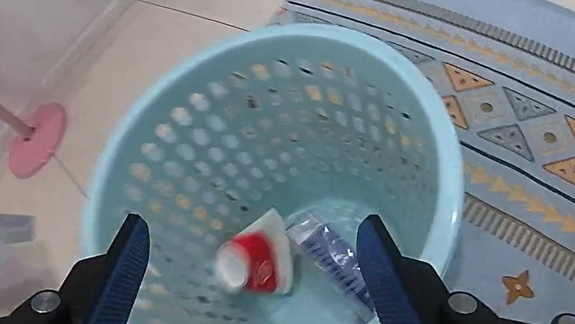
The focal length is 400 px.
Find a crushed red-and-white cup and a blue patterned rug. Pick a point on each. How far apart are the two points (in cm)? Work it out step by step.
Crushed red-and-white cup: at (254, 264), depth ~ 38.2 cm
Blue patterned rug: at (548, 107), depth ~ 41.8 cm
Offset across the image ~ 41.7 cm
Depth offset = 41.8 - 38.2 = 3.6 cm
Distance = sqrt(offset across the image**2 + depth offset**2) = sqrt(41.7**2 + 3.6**2) = 41.9 cm
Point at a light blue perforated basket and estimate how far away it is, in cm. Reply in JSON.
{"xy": [277, 68], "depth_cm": 33.1}
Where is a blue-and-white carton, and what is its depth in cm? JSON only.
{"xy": [332, 257], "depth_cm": 38.3}
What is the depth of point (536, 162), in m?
0.392
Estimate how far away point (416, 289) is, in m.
0.081
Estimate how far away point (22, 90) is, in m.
1.588
